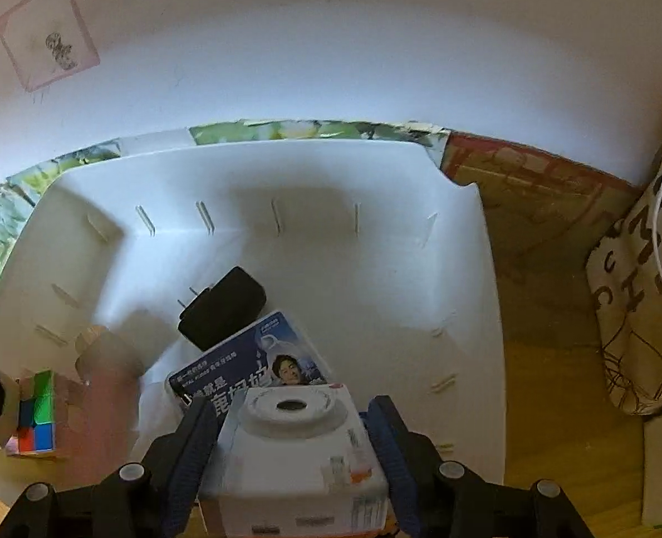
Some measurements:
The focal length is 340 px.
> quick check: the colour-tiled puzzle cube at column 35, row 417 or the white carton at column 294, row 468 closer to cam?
Pretty sure it's the white carton.
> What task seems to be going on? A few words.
Moving a small box with a gripper
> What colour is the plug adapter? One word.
Black
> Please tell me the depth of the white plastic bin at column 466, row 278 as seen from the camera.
About 17.4 cm.
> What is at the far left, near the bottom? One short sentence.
It is a puzzle cube with coloured tiles.
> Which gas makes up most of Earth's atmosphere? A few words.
Nitrogen gas
